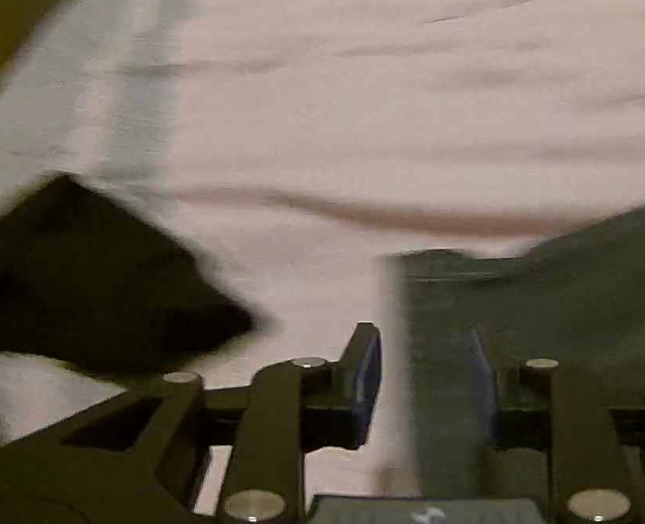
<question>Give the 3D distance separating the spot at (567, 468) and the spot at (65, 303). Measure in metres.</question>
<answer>0.290 metres</answer>
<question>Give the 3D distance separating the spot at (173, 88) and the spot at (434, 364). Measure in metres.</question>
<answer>0.391 metres</answer>
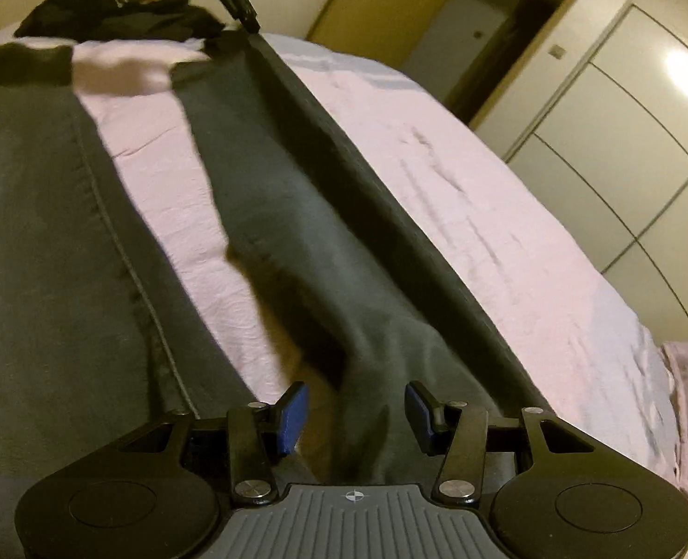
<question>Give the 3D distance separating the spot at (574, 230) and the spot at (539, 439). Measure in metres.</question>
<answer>1.907 metres</answer>
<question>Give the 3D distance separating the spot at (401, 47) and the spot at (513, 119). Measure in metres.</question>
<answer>1.049 metres</answer>
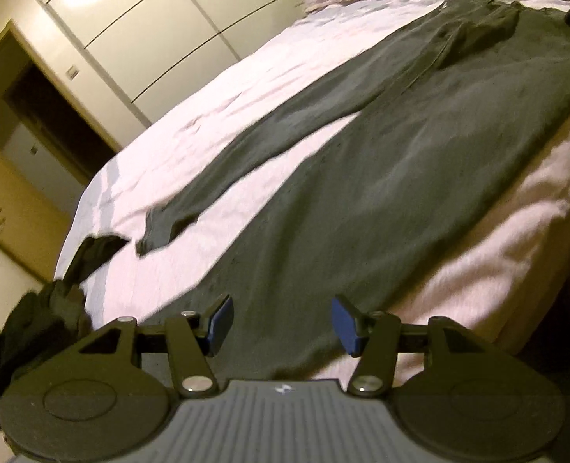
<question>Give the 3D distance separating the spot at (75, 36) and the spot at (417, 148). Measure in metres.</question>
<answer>2.442 metres</answer>
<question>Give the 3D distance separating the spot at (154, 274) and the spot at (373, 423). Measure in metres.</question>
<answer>0.381 metres</answer>
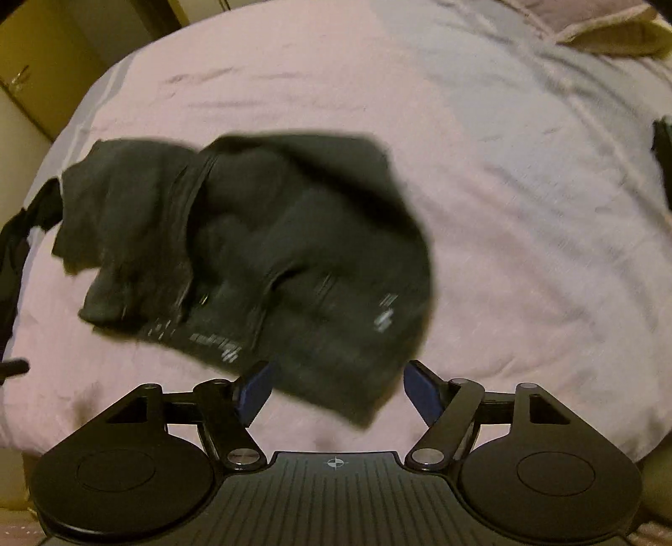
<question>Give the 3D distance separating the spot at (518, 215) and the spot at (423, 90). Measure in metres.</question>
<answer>0.218 metres</answer>
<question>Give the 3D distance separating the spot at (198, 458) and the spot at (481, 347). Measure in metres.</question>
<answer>0.242 metres</answer>
